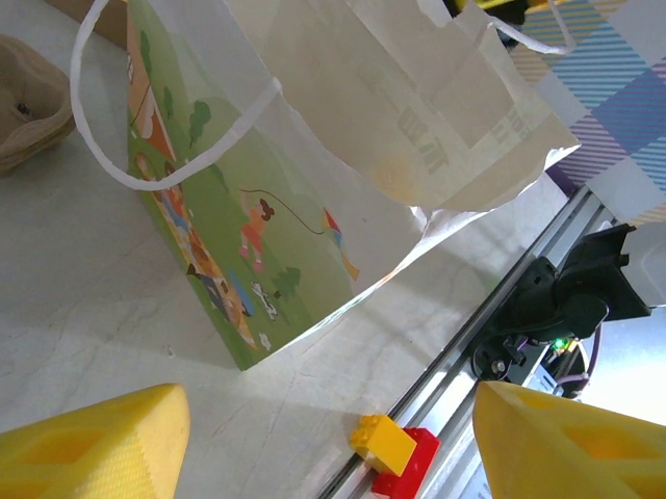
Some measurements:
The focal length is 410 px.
The off-center distance of the red block at 414,478 from the gripper centerline is 0.071 m right.
In the wrist camera view, aligning the jaws with the bag at 304,182 takes a move of 0.010 m left and 0.025 m up.
Aligning the TCP with the red-and-yellow block at 385,446 requires a shift to the right.
As shown by the wrist cam, the gripper reaches the red block at 414,478 in aim by moving down.
In the pointing direction, the distance still to close between the jaws and the bag at 304,182 is 0.091 m.
In the tool frame, the up-or-down offset from the tool line to the red-and-yellow block at 385,446 is 0.218 m down.
